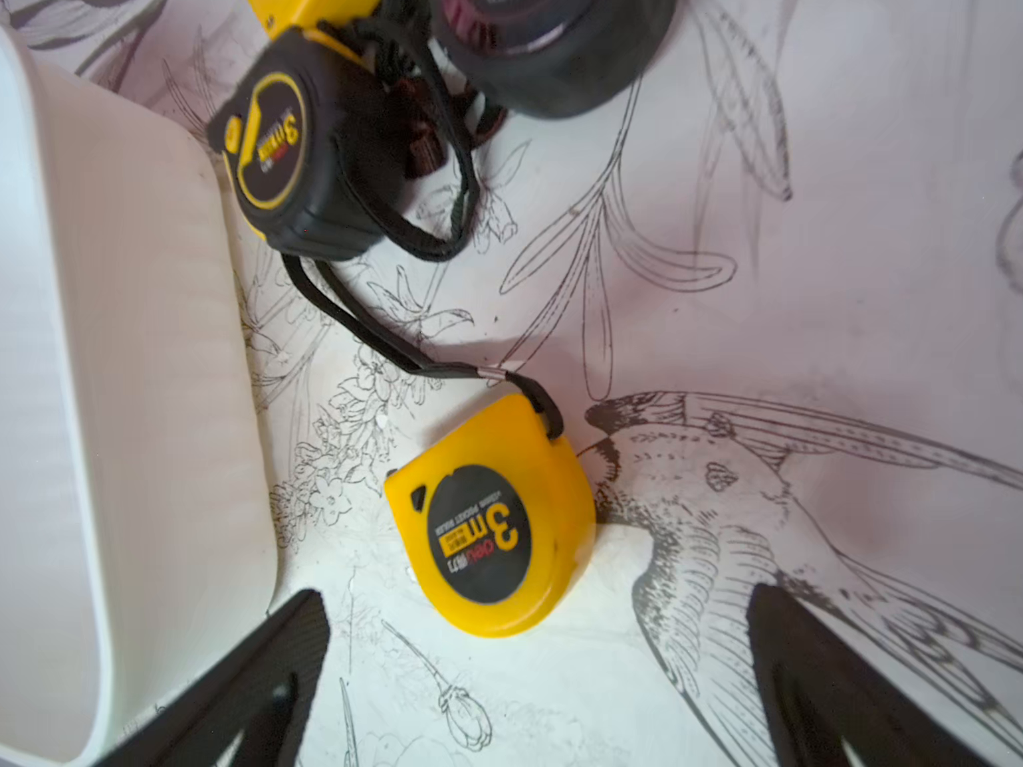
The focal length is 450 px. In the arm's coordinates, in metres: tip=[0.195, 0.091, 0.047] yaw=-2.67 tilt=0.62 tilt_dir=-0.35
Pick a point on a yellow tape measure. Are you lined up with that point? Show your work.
Yellow tape measure: at (494, 522)
Where the gripper would land if lowered straight down: (580, 566)
Gap right in the image ≈ -0.022 m
Gap up in the image ≈ 0.009 m
Image right, in the arm's axes = (cos(yaw), sin(yaw)) = (cos(-2.67), sin(-2.67)) = (-0.891, -0.454)
Image up, in the arm's axes = (-sin(yaw), cos(yaw)) = (0.454, -0.891)
Move = gap right · image right + gap up · image up = -0.022 · (-0.891, -0.454) + 0.009 · (0.454, -0.891) = (0.024, 0.002) m
Target = tip + move = (0.195, 0.091) + (0.024, 0.002) = (0.219, 0.093) m
Distance to move = √(0.024² + 0.002²) = 0.024 m
Lined up (within 0.02 m)? 0.024 ≥ 0.02, so no
